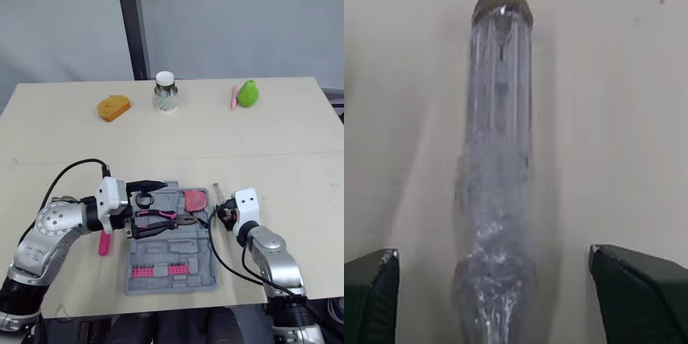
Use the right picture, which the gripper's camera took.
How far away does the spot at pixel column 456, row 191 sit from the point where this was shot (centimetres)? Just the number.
11.6
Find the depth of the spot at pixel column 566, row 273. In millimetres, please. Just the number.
107
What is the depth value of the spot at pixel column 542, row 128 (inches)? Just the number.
4.9
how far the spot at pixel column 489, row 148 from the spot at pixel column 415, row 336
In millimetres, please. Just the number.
39
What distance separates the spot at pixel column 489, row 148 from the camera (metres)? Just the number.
0.111
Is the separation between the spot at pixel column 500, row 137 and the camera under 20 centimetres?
Yep.
